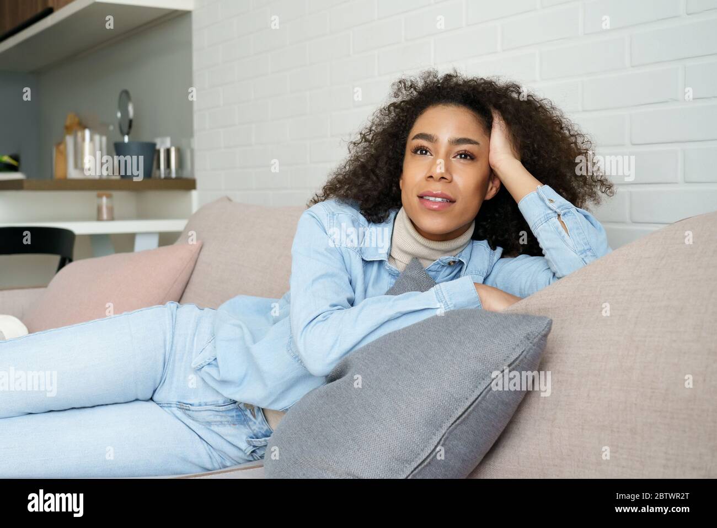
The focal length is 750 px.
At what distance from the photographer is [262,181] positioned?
10.7ft

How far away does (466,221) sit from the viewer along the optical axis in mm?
1537

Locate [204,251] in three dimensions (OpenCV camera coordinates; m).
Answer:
(-0.48, -0.04, 2.34)

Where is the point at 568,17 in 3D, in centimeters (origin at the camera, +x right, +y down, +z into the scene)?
(56, -65, 198)

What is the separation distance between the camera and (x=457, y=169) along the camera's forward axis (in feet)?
4.99

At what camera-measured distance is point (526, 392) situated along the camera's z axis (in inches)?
43.1

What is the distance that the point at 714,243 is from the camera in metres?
1.02

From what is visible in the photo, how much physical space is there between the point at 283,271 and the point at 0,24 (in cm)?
368

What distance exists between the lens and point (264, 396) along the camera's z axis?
141cm

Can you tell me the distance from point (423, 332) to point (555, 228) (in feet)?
1.58

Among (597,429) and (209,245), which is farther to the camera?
(209,245)

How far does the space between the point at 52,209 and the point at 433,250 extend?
8.35ft

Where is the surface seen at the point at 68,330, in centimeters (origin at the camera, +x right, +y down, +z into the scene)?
(-59, 13, 152)

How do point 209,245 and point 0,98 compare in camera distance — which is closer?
point 209,245

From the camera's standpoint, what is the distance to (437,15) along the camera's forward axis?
7.89ft

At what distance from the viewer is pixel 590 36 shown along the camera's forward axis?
6.33 feet

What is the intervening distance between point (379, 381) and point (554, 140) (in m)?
0.85

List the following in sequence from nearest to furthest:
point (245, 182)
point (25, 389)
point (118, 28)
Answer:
point (25, 389)
point (245, 182)
point (118, 28)

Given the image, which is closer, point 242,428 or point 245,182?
point 242,428

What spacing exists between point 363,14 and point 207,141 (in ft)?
4.01

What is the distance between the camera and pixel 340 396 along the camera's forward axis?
1.09 m

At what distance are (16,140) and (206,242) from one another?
428 cm

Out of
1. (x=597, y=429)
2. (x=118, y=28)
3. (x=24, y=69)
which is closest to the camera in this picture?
(x=597, y=429)
